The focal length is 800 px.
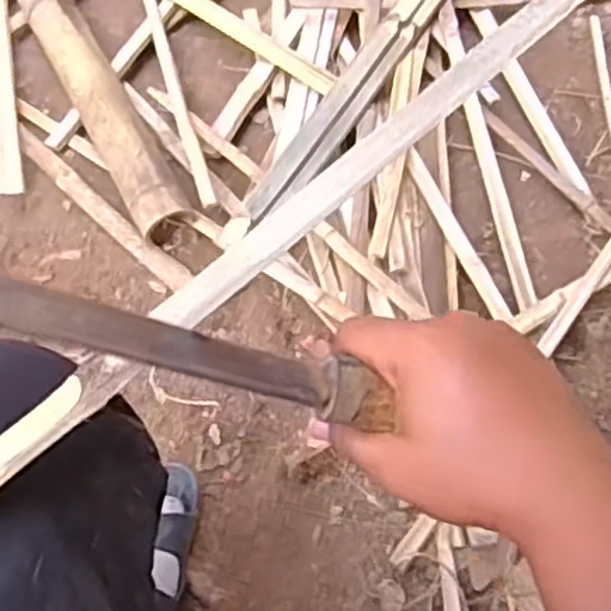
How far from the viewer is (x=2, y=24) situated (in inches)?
43.77

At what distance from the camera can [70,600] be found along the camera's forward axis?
1.346 ft

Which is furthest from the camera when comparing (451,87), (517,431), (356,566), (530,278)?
(530,278)

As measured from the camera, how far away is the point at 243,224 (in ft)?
3.035

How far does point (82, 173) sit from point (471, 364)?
0.781 meters

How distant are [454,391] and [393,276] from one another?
0.586 m

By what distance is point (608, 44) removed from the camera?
116.2 centimetres

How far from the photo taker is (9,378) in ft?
1.374

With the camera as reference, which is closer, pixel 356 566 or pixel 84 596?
pixel 84 596

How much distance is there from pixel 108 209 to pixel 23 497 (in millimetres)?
635

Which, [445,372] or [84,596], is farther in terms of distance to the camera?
[84,596]

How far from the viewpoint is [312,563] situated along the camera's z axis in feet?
2.674

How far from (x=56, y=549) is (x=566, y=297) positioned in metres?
0.652

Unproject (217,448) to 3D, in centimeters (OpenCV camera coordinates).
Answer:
(-9.3, 14.8, 87.1)

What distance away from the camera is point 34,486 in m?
0.397

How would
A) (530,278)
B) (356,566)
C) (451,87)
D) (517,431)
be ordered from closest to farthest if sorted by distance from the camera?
(517,431), (451,87), (356,566), (530,278)

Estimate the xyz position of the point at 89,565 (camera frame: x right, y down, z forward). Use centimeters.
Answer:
(-10.8, 12.8, 42.2)

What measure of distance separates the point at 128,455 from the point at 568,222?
749mm

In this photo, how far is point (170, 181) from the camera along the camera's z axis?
0.934 meters

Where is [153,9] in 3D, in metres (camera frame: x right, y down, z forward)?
(-0.220, -0.431, 1.123)

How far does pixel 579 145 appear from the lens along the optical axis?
109.0cm

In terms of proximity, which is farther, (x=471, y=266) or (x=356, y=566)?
(x=471, y=266)

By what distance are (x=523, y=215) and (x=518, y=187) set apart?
43mm
